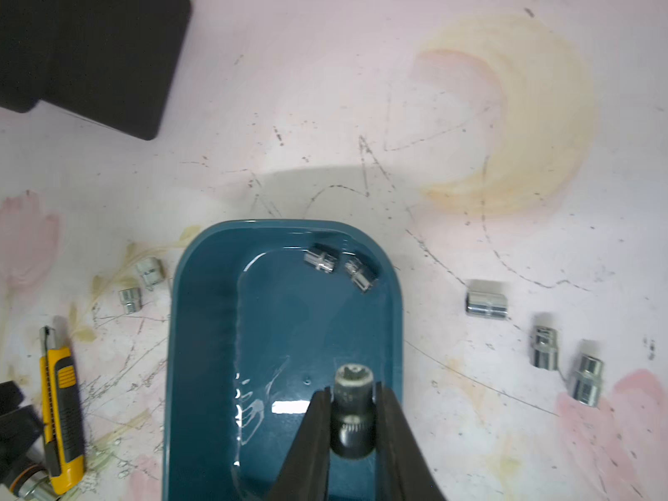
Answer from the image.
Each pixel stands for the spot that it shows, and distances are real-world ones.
Kindly provide the distance between the spot at (576, 23) and the spot at (85, 170). Tell me briefly.
=> Approximately 19.1 in.
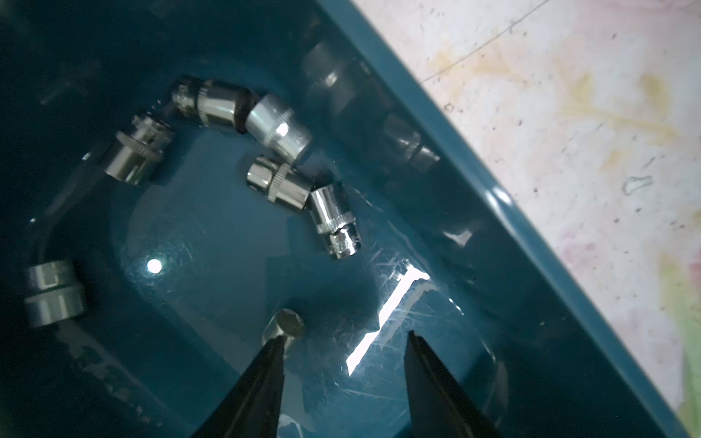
Kindly provide the distance between the spot at (455, 264) and the spot at (406, 47). Tell me briefly.
=> Approximately 3.8 in.
